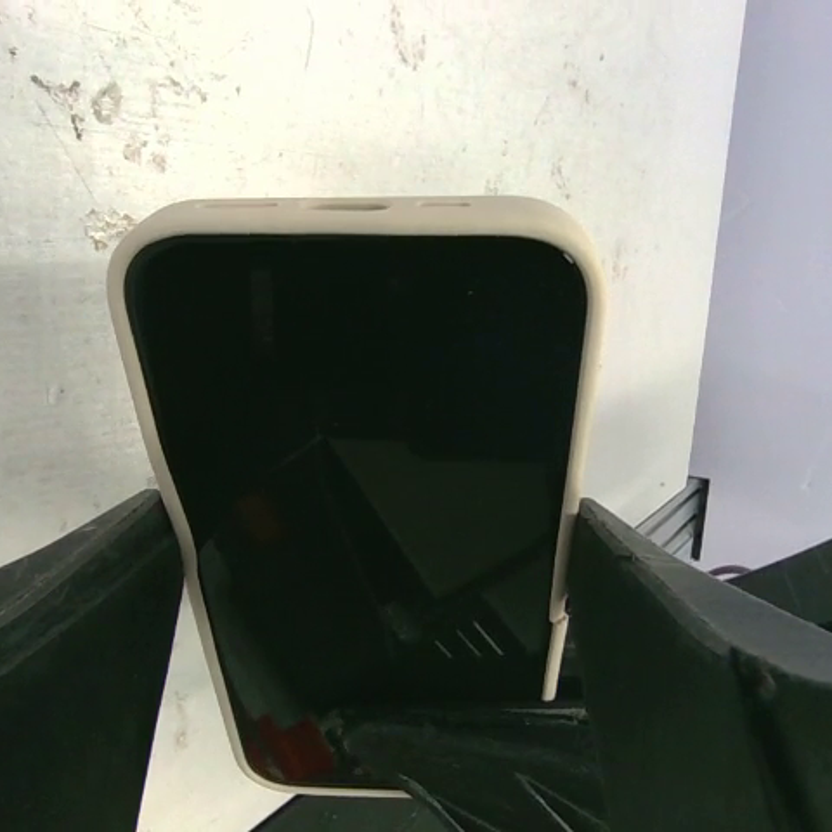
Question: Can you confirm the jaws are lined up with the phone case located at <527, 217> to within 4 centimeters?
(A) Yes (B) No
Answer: B

